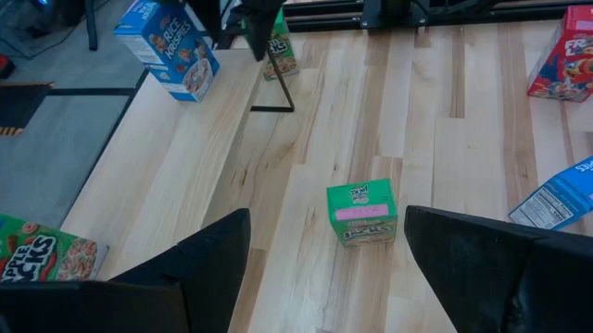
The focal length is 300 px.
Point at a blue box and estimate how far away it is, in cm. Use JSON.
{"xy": [167, 46], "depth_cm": 35.2}
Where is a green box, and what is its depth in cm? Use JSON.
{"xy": [360, 213], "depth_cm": 31.9}
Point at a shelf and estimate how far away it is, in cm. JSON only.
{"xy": [167, 158], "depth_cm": 38.4}
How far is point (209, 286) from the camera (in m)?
0.072
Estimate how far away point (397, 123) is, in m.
0.501
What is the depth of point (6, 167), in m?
1.949
